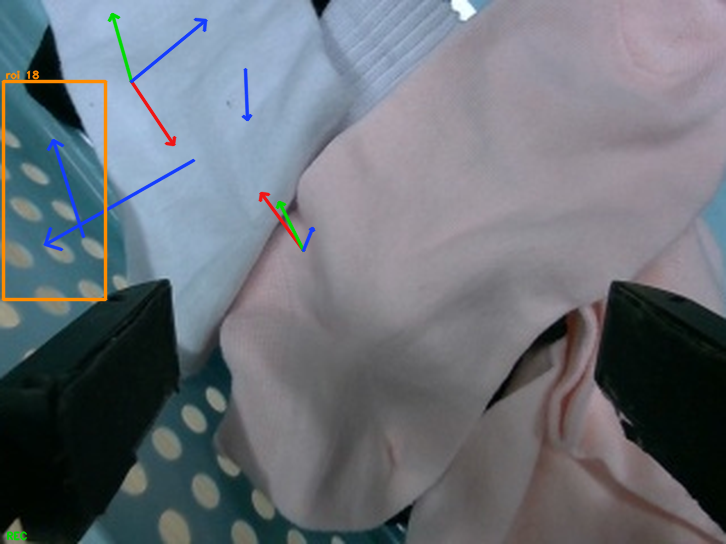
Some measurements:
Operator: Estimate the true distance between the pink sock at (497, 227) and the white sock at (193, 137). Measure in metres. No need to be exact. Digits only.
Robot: 0.09
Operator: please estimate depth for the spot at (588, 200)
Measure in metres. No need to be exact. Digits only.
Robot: 0.13
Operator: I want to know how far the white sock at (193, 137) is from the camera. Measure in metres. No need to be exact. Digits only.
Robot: 0.14
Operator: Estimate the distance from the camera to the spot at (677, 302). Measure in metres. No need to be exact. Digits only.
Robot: 0.08
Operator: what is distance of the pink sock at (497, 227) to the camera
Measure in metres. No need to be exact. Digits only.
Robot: 0.13
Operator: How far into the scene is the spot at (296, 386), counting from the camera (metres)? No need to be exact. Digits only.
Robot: 0.13
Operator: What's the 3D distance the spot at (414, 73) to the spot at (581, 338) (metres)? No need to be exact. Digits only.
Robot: 0.08
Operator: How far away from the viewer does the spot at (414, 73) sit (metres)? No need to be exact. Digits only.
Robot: 0.12
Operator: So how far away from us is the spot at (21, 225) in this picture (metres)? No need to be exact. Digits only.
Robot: 0.13
